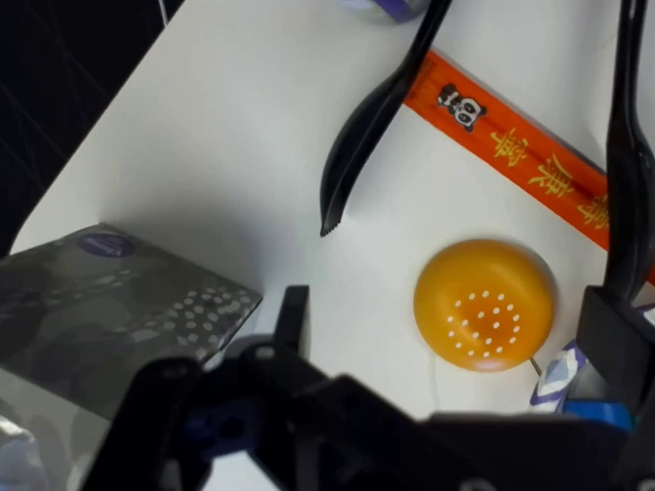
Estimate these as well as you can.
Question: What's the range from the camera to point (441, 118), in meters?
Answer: 0.244

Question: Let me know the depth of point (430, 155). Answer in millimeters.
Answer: 253

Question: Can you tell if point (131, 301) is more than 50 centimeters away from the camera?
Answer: nope

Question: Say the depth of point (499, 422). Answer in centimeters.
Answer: 9.4

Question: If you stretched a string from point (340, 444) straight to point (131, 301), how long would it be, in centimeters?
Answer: 18.3

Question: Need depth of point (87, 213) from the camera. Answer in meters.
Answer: 0.317

